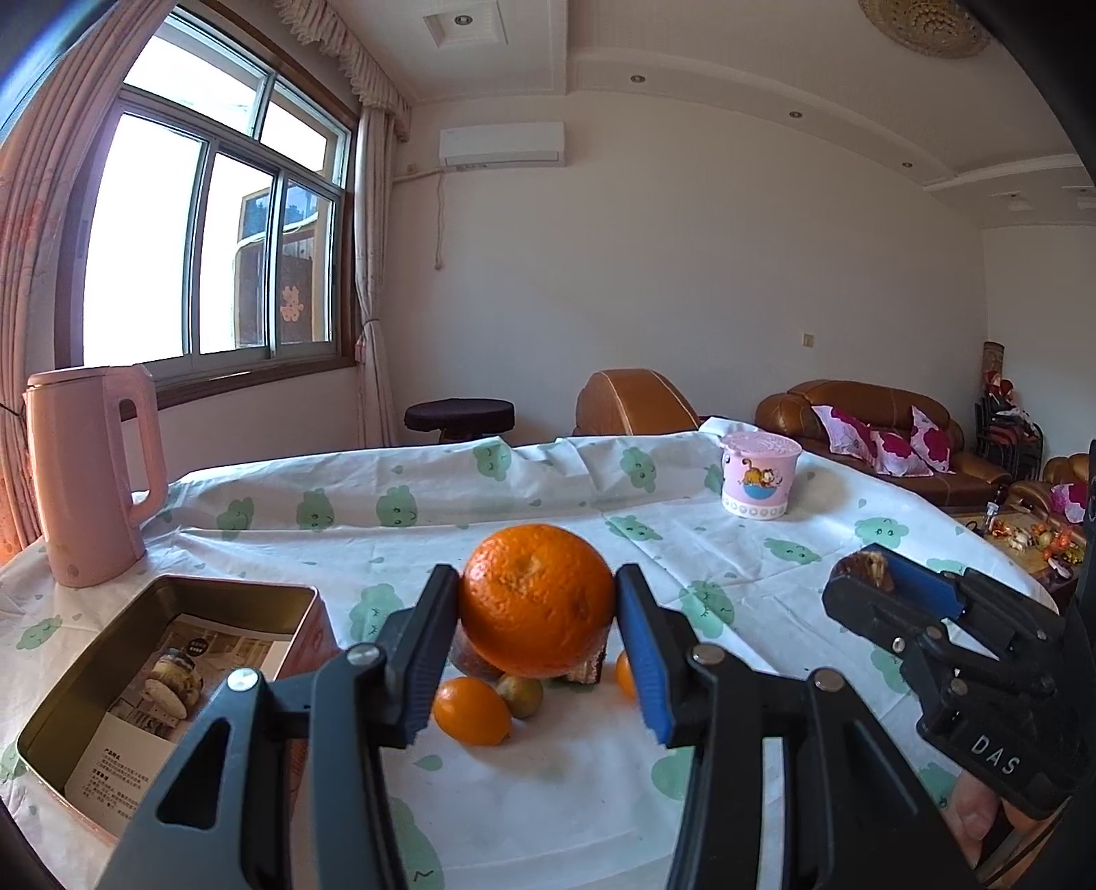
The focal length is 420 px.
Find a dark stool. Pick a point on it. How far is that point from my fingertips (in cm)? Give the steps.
Where the fingertips would meet: pixel (535, 577), depth ≈ 13.1 cm
Dark stool: pixel (462, 418), depth ≈ 205.5 cm
Forward = object depth − fingertip depth = 205.5 − 13.1 = 192.4 cm
Right of the fingertips ≈ -36.5 cm
Down from the fingertips ≈ -28.3 cm
Distance = √(forward² + right² + down²) = √(192.4² + (-36.5)² + (-28.3)²) = 197.9 cm
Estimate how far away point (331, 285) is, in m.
1.965
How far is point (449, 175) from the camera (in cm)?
216.8
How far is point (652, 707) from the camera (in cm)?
7.2
